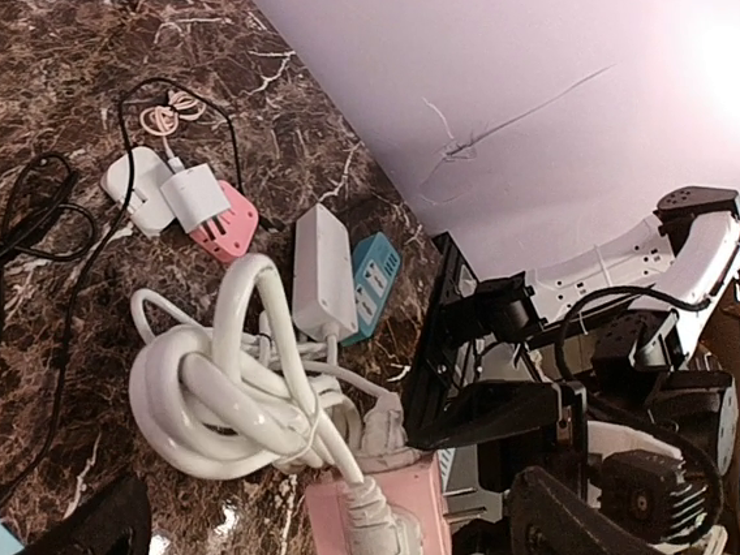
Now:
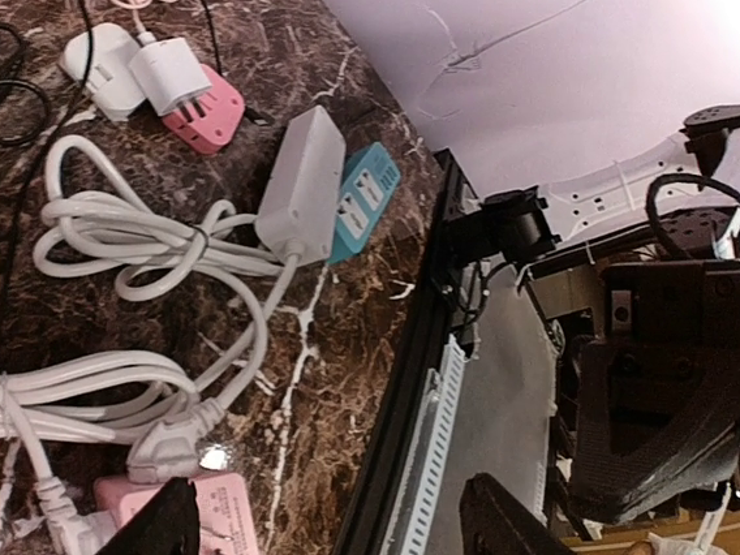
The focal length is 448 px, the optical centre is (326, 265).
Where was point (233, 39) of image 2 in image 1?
[249, 150]
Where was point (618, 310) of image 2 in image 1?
moved
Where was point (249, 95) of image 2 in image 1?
[262, 204]
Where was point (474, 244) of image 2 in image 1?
[468, 326]
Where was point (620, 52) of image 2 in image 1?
[607, 135]
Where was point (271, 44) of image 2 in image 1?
[282, 151]
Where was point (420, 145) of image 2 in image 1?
[419, 232]
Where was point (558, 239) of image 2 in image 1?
[544, 321]
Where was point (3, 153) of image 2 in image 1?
[58, 266]
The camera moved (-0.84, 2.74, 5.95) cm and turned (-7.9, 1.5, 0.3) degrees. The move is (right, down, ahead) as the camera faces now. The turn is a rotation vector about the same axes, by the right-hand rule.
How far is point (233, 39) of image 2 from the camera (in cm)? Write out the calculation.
Same point in image 1: (249, 150)
Lens distortion: too large to triangulate
Depth by eye ≈ 37.6 cm
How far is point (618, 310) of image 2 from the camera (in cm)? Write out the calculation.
Same point in image 1: it moved, so can't triangulate
Depth by eye ≈ 13.5 cm
